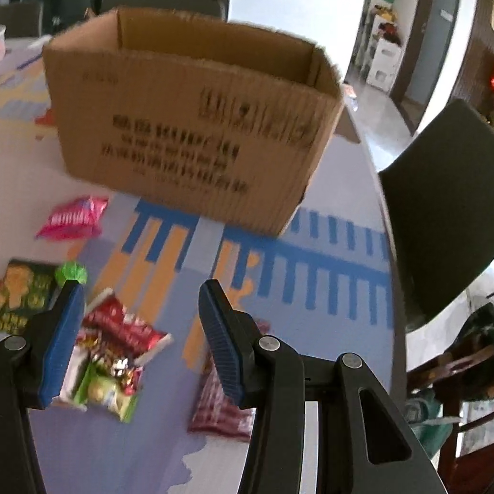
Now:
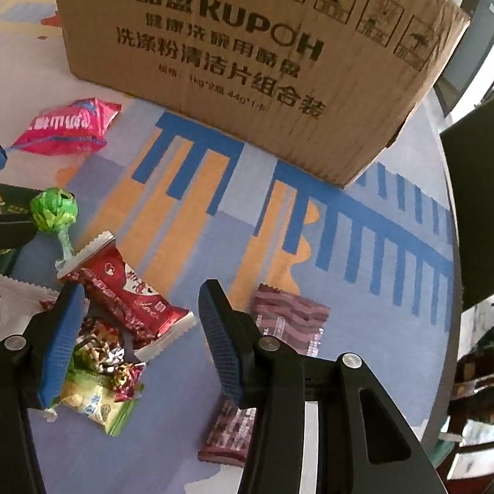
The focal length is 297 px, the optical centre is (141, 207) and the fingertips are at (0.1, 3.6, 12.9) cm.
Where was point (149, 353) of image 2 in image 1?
[144, 360]
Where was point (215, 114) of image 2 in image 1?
[175, 198]
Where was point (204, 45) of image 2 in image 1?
[162, 155]
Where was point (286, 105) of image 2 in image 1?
[222, 188]
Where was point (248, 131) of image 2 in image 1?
[201, 207]
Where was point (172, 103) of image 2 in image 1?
[144, 193]
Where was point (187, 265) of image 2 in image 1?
[164, 306]
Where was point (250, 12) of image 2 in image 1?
[189, 132]
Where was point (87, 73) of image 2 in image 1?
[80, 172]
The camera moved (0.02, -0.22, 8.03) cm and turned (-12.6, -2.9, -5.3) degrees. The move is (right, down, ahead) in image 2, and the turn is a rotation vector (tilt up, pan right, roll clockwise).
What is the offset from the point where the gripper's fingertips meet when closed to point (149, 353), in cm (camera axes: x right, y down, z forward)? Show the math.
In image 1: (144, 360)
Lens distortion: too large to triangulate
Estimated depth ≈ 11.6 cm
Right of the camera ≈ 0.4 cm
Down from the camera ≈ 6.3 cm
Offset = (right, down, depth) - fingertips = (0.4, 6.3, 11.6) - (0.1, 3.6, 12.9) = (0.3, 2.7, -1.3) cm
Between the fingers? no
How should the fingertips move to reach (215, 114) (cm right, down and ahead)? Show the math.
In image 1: (175, 198)
Lens distortion: too large to triangulate
Estimated depth ≈ 18.5 cm
Right of the camera ≈ 4.9 cm
Down from the camera ≈ -6.1 cm
Offset = (right, down, depth) - fingertips = (4.9, -6.1, 18.5) - (0.1, 3.6, 12.9) = (4.8, -9.7, 5.6) cm
Between the fingers? no
